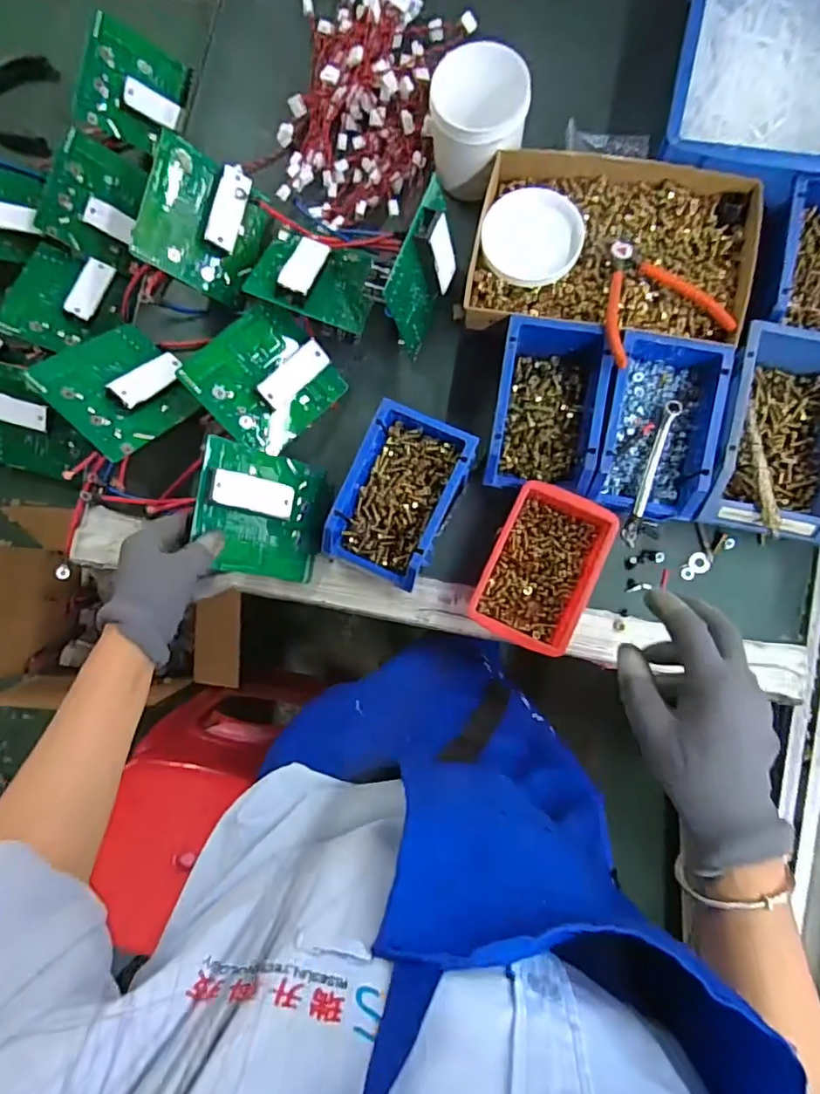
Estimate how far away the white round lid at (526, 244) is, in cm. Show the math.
Edges: (479, 236), (585, 236)
True span ≈ 10.9 cm
Apparent span = 585 - 479 = 106 px
Focal length ≈ 560 px
Depth = focal length · true span / apparent span = 560 · 10.9 / 106 = 57.6 cm
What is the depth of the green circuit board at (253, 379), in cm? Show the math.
Edges: (220, 332), (307, 429)
True span ≈ 13.1 cm
Apparent span = √((307 - 220)² + (429 - 332)²) = 130 px
Depth = focal length · true span / apparent span = 560 · 13.1 / 130 = 56.4 cm
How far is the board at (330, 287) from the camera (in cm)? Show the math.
Edges: (257, 261), (371, 305)
True span ≈ 12.4 cm
Apparent span = √((371 - 257)² + (305 - 261)²) = 122 px
Depth = focal length · true span / apparent span = 560 · 12.4 / 122 = 56.9 cm
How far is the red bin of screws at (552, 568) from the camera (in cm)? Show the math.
Edges: (576, 494), (509, 643)
True span ≈ 16.0 cm
Apparent span = √((576 - 509)² + (643 - 494)²) = 163 px
Depth = focal length · true span / apparent span = 560 · 16.0 / 163 = 55.0 cm
